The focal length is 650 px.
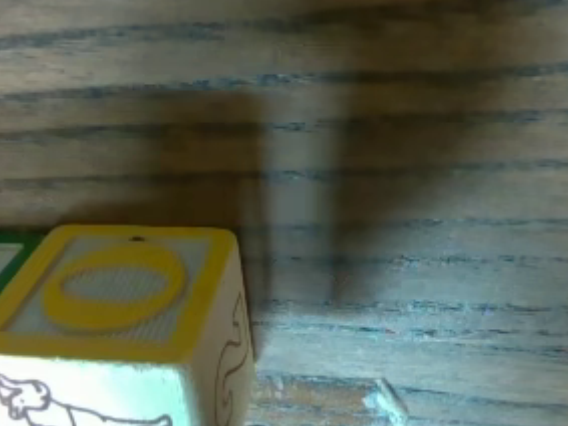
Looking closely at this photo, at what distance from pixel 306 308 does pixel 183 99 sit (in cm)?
4.0

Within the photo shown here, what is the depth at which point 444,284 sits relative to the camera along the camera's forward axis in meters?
0.101

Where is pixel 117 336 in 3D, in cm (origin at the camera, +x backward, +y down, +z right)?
(-8.5, 1.6, -2.1)

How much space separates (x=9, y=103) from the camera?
9.6 cm

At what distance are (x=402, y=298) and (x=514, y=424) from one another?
0.115 ft

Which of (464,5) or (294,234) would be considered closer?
(464,5)

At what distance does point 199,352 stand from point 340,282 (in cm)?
2.8

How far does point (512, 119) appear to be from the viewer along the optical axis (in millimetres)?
85

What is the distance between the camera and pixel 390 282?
0.335 ft

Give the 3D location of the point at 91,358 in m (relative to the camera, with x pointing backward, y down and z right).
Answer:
(-0.082, 0.018, -0.024)

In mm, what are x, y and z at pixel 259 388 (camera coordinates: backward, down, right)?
(-119, 32, -4)

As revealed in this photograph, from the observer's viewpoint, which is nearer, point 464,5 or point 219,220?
point 464,5

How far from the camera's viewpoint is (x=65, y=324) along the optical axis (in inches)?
3.43

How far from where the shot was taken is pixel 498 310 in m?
0.102

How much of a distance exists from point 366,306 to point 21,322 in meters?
0.052

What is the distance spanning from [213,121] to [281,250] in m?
0.023

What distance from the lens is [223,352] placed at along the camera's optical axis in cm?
9.4

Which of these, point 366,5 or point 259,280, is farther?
point 259,280

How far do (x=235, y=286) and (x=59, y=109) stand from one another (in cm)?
3.6

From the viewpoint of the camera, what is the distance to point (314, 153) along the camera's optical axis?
0.093m

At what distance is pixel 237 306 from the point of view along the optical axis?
101 mm
